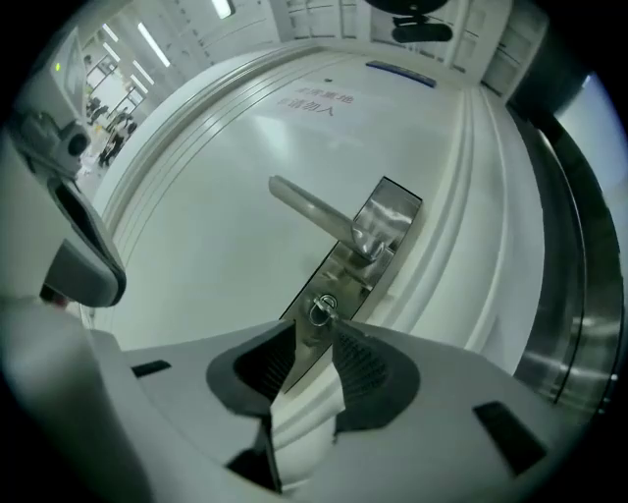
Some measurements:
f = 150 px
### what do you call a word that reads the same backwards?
a palindrome

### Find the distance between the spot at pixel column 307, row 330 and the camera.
0.157 m

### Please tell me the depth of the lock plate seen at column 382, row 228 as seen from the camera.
0.181 m

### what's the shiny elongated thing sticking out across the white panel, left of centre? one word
Handle

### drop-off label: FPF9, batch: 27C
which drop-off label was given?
The drop-off label is FPF9.

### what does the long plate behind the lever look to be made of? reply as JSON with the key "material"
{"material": "metal"}

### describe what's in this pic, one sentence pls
A pale gripper with black ridged fingertips is at the keyhole of a white door that has red lettering, seen through a fisheye lens.

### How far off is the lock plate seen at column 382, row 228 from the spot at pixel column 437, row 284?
0.093 m

